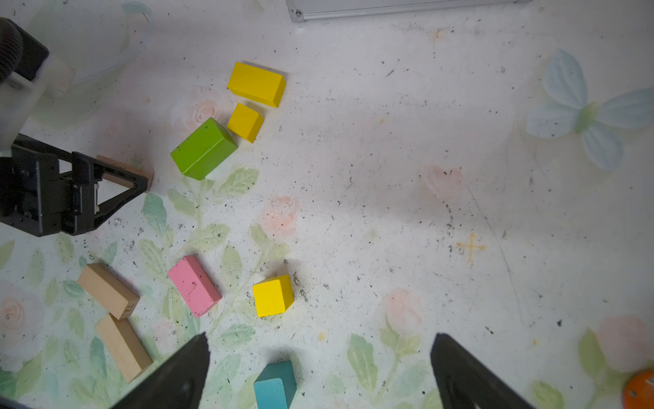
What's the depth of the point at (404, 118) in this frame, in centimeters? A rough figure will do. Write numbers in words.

twenty-four centimetres

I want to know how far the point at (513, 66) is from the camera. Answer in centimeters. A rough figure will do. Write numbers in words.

twenty-three centimetres

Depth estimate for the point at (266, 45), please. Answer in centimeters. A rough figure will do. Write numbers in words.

twenty-eight centimetres

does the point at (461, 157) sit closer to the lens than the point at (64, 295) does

yes

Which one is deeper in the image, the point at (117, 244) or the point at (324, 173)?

the point at (117, 244)

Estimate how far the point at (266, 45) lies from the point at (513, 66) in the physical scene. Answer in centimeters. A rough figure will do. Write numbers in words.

twenty-seven centimetres

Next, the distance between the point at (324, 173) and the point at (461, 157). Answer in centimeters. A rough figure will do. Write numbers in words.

fourteen centimetres

